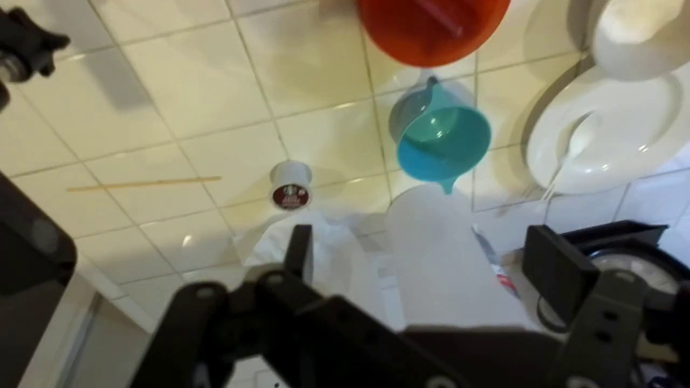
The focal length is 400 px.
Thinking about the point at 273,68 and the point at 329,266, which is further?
the point at 329,266

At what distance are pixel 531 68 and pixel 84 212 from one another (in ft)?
1.802

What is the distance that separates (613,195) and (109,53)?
2.139ft

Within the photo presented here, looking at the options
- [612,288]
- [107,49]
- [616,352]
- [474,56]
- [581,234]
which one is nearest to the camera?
[616,352]

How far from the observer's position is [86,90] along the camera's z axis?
388mm

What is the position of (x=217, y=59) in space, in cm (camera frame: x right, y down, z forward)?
(-12.4, -13.0, 38.0)

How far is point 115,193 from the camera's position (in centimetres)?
47.7

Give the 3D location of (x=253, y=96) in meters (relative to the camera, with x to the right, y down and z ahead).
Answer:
(-0.096, -0.102, 0.409)

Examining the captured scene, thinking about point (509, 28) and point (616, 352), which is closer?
point (616, 352)

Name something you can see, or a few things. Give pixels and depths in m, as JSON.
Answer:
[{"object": "coffee pod", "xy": [290, 185], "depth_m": 0.438}, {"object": "thin stick", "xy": [142, 184], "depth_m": 0.472}, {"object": "napkin", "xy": [331, 245], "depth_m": 0.565}, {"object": "white plastic spoon", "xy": [581, 137], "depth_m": 0.478}, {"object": "tall white container", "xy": [447, 264], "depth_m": 0.430}, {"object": "white plate", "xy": [647, 121], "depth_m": 0.477}]

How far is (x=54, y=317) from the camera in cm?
75.7

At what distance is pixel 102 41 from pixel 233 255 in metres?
0.318

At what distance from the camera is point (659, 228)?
0.589 meters

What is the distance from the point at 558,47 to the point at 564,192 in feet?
0.678

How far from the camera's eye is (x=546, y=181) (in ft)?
1.692

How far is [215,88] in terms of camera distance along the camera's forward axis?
1.310 feet

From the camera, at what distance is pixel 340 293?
0.613 metres

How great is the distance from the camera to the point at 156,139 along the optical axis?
433mm
